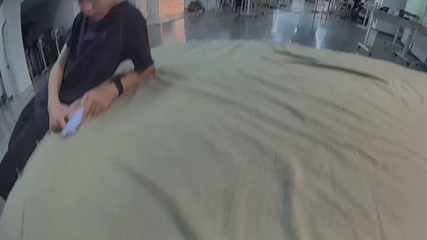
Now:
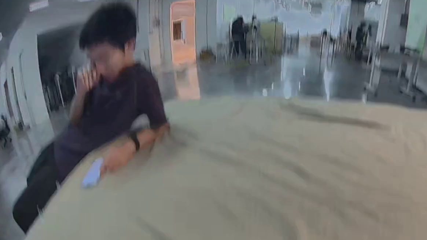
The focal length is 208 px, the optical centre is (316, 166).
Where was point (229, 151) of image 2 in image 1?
[218, 90]
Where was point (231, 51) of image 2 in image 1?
[221, 2]
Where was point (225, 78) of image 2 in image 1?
[213, 29]
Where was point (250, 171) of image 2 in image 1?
[240, 109]
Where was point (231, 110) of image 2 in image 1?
[221, 53]
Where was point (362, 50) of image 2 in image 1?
[359, 10]
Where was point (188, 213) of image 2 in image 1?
[171, 152]
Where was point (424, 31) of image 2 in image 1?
[426, 0]
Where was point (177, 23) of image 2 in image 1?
out of view
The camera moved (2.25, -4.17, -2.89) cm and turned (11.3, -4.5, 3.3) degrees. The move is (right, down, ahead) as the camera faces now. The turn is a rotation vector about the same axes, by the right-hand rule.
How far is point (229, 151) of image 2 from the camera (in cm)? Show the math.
Same point in image 1: (218, 90)
Lens distortion: too large to triangulate
Estimated depth: about 55.4 cm
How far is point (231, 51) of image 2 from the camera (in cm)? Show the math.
Same point in image 1: (221, 2)
Lens distortion: too large to triangulate
Estimated depth: about 532.6 cm
